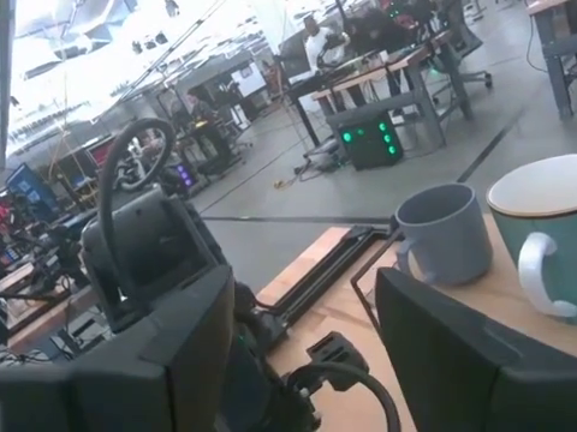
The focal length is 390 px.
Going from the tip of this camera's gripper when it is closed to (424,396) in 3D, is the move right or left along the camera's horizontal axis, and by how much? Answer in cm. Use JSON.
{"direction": "right", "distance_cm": 2.1}

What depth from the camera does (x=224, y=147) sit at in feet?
15.432

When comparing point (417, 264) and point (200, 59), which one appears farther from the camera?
point (200, 59)

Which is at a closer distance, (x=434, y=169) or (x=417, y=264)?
(x=417, y=264)

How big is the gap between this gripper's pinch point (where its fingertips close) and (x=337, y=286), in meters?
0.723

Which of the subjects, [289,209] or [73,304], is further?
[289,209]

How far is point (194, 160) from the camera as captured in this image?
180.92 inches

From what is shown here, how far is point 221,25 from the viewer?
4.358 meters

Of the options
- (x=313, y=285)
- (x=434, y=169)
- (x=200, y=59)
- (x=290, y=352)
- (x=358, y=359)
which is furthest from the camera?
(x=200, y=59)

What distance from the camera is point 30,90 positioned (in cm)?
374.0

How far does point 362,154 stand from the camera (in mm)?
3523

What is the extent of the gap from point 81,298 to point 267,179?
2.943 m

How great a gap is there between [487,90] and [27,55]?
4.440 meters

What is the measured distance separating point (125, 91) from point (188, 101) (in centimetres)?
67.8

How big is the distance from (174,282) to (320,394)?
416 millimetres

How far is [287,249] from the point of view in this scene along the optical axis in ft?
9.337

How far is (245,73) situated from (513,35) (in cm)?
274.9

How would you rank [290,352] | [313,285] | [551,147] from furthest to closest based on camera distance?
1. [551,147]
2. [313,285]
3. [290,352]

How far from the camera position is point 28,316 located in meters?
1.733

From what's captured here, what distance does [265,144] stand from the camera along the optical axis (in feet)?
15.910

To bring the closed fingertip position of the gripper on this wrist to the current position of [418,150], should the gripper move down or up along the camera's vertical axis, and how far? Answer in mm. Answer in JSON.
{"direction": "up", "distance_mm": 575}

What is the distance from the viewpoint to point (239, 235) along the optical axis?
349.1 cm

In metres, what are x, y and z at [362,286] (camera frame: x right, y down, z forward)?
(0.142, 0.135, 0.758)

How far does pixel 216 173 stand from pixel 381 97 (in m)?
2.250

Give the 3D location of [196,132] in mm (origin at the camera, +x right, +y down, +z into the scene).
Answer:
(-1082, -980, 4554)

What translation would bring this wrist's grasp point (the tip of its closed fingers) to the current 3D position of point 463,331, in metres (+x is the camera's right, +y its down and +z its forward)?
(0.024, 0.001, -0.041)

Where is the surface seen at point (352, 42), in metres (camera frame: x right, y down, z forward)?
(0.533, -1.448, 3.271)
